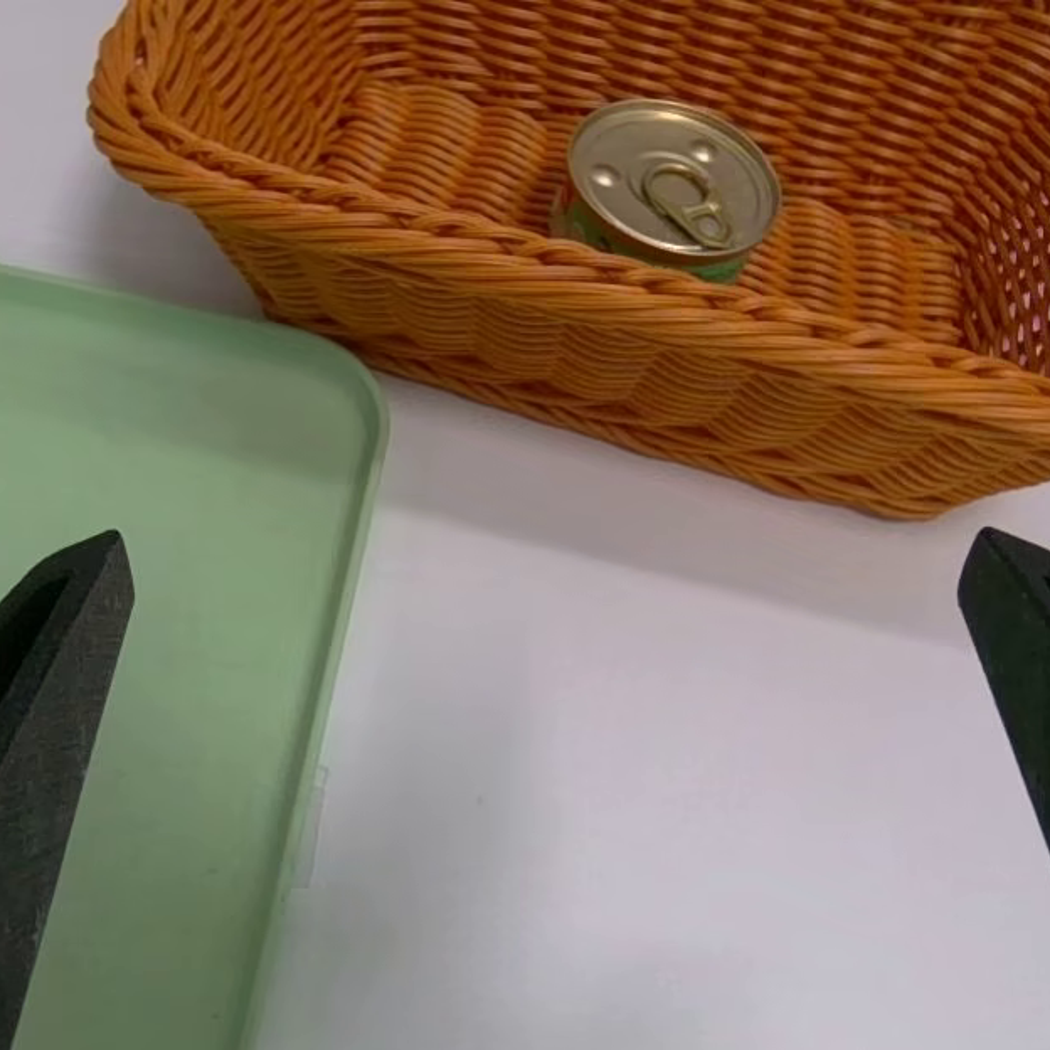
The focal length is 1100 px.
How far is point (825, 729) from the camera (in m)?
0.300
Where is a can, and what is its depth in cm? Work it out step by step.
Position in the image: (667, 199)
Endpoints: (567, 155), (775, 215)
Apparent span = sqrt((775 - 567)**2 + (215 - 155)**2) = 216 px
Actual span ~ 6.6 cm
Depth = focal length * actual span / apparent span = 1100 * 6.6 / 216 = 33.6 cm
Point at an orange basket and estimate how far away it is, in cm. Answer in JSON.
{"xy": [391, 106], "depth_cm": 38.4}
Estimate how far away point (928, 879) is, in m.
0.282
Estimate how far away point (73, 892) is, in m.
0.249
